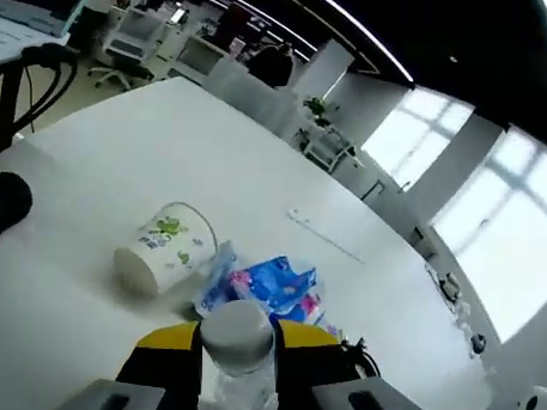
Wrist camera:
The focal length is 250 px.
Q: how wide the paper cup at (162,249) is?
A: 5.5 cm
Q: Which of these is closer to the viewer: the white table at (64,323) or the blue packet at (269,287)?
A: the white table
Q: Camera distance of the paper cup at (162,249)?
A: 19.3 cm
